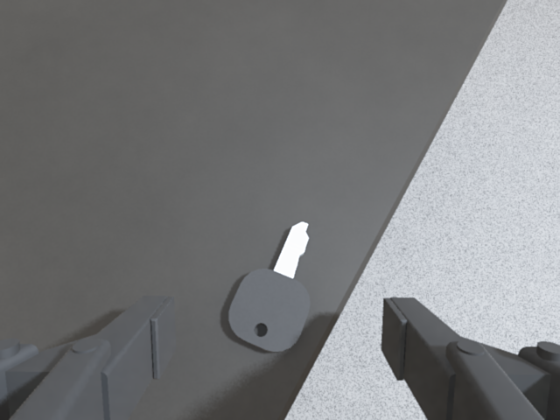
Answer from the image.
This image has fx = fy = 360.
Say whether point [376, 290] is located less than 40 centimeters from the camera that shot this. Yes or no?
no
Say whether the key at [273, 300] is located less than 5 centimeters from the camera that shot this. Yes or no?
no
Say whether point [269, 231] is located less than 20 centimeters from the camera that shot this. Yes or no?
yes
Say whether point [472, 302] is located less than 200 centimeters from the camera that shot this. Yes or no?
yes
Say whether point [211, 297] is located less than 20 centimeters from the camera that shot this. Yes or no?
yes
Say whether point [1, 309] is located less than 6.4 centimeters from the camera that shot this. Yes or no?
no
